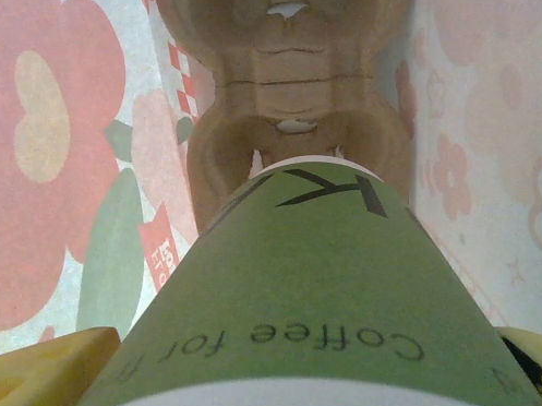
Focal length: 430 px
[request] quick check: the brown pulp carrier at (278, 56) or the takeout coffee at (313, 295) closer to cam?
[reply] takeout coffee
[request] How far into the scene is the spot at (45, 398), counting from the camera in centimeters? Just the number.
[reply] 7.0
[request] What's the camera's distance to the spot at (169, 2) in centimeters? Just the number.
[reply] 18.2
[request] depth of the spot at (399, 266)
Use centimeters. Just the number.
[reply] 7.4
[request] how much behind the spot at (360, 384) is the spot at (358, 201)
Use centimeters. Just the number.
[reply] 4.2
